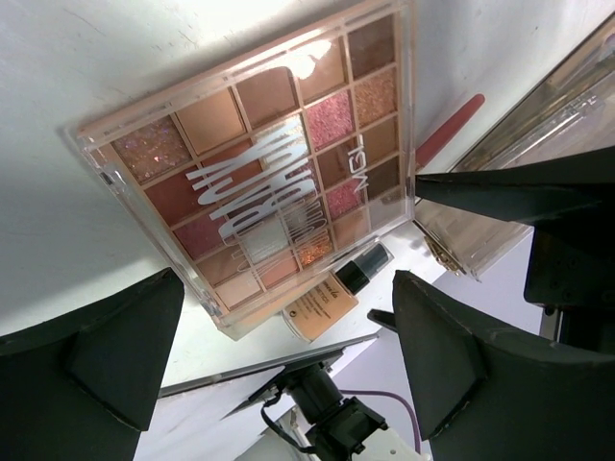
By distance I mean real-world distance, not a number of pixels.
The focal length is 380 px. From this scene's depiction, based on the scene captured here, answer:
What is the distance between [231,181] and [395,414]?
2.555 feet

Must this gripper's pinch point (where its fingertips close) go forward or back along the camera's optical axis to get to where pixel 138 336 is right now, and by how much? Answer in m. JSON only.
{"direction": "back", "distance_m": 0.040}

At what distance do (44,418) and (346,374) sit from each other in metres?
0.821

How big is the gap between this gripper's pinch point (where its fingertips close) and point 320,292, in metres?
0.140

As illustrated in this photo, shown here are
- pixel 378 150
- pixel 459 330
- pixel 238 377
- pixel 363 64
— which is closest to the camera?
pixel 459 330

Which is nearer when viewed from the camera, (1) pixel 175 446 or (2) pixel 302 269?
(2) pixel 302 269

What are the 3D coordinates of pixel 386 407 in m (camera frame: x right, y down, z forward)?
(0.180, 0.360, 0.779)

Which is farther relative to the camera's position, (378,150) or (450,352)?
(378,150)

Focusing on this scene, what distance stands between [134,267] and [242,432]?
2.134 ft

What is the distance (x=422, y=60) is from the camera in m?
0.171

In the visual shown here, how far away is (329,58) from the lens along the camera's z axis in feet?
0.400

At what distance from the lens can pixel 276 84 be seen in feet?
0.387

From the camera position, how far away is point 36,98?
0.294 feet

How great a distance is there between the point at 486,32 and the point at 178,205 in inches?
6.76

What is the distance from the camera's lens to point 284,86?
0.120 metres

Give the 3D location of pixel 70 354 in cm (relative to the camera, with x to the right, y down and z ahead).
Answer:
(-4.8, 2.5, 7.8)

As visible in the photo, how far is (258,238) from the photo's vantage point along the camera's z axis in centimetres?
15.1

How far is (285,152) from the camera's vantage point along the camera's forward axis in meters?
0.133

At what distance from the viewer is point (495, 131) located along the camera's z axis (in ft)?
0.958

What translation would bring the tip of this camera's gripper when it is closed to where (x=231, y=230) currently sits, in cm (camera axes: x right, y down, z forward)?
(-2.1, -1.8, -0.7)

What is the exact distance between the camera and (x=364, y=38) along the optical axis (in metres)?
0.125

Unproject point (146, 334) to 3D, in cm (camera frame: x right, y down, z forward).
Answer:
(-4.7, 3.1, 11.4)

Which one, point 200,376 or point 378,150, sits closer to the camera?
point 378,150

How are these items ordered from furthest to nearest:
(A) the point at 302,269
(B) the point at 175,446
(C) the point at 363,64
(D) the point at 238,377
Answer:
(B) the point at 175,446 > (D) the point at 238,377 > (A) the point at 302,269 > (C) the point at 363,64

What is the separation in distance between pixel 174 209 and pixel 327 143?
60 mm

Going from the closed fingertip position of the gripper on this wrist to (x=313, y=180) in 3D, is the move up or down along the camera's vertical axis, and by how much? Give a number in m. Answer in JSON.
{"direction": "up", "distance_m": 0.038}

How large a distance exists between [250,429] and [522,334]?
75.3cm
